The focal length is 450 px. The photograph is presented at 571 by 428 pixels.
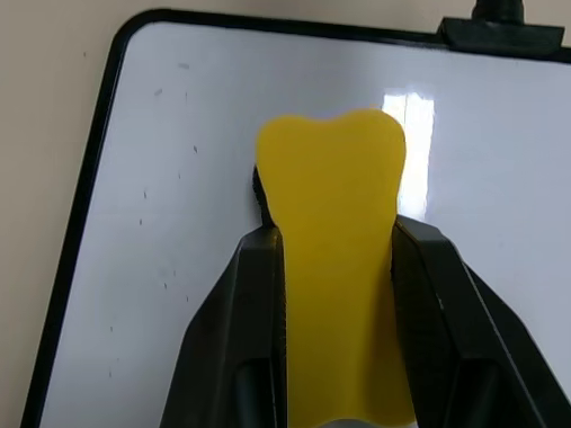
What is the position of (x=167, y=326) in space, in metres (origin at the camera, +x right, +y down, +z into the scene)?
(-0.028, 0.027, 0.107)

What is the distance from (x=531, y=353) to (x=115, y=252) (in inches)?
3.53

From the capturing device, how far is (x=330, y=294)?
0.299 feet

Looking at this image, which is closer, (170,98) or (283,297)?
(283,297)

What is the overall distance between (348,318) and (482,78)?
73 mm

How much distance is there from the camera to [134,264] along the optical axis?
4.27 inches

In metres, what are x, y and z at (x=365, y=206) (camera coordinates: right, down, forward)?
(0.017, -0.002, 0.095)

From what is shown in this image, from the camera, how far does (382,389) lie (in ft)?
0.290

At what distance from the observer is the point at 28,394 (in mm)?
104

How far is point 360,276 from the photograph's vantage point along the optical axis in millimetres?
92

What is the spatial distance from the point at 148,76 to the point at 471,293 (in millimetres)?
94

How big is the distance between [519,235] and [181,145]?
0.087m

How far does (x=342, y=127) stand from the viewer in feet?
0.321

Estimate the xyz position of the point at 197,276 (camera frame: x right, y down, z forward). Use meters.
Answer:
(-0.021, 0.015, 0.109)

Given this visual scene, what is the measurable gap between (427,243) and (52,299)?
8.7cm

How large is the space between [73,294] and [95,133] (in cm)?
4.0

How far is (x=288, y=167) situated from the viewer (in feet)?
0.318

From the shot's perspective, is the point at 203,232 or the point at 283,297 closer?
the point at 283,297

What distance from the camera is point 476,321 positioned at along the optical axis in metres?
0.066

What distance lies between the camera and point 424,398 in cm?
7.5
